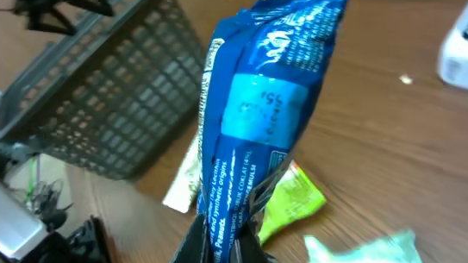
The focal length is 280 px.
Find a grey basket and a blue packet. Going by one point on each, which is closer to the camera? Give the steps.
Grey basket: at (98, 103), depth ≈ 49.7 cm
Blue packet: at (271, 47), depth ≈ 6.9 cm
Compare the depths: 6.9 < 49.7
Answer: blue packet
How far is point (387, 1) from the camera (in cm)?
54.9
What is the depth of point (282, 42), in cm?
6.9
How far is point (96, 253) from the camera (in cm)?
52.5
